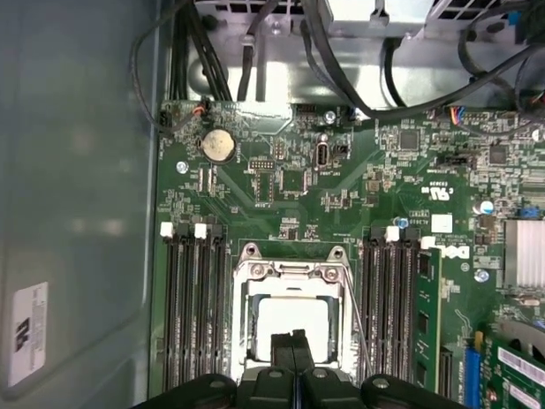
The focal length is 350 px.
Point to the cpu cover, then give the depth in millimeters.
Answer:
(294, 271), 218 millimeters

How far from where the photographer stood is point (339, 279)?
0.717ft

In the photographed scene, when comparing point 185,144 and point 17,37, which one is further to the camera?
point 185,144

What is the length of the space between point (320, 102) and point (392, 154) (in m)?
0.06

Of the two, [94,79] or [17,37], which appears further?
[94,79]

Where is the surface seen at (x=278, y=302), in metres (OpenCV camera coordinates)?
(0.004, 0.060, 0.215)

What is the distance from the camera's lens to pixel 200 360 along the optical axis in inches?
8.67

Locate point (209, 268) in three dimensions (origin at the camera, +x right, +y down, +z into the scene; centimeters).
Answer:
(-4.0, 4.0, 22.2)

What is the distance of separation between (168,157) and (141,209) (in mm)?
40

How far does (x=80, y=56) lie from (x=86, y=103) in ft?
0.06

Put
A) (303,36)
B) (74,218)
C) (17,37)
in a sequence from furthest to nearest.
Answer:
(303,36) > (74,218) > (17,37)

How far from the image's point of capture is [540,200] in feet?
0.74

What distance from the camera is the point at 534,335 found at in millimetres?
174

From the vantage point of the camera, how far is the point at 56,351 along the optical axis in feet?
0.43

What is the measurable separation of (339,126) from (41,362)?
0.20 metres

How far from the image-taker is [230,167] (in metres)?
0.23

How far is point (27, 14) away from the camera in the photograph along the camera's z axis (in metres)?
0.11

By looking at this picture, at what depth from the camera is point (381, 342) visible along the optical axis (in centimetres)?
22.0
